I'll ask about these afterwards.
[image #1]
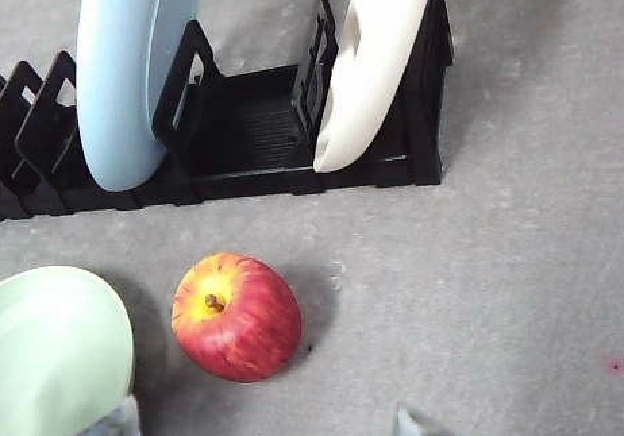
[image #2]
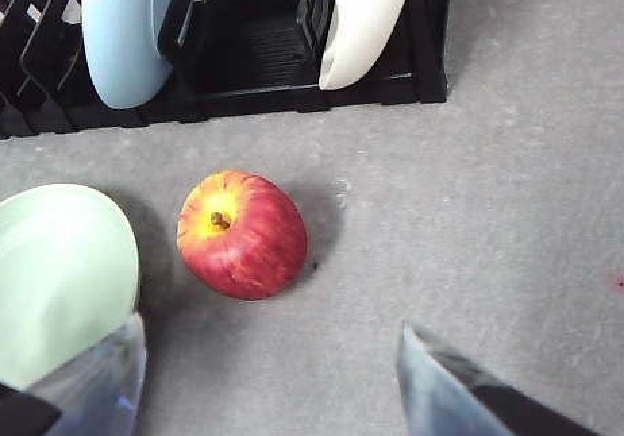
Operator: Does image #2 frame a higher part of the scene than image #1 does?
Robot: no
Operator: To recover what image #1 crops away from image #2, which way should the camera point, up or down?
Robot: down
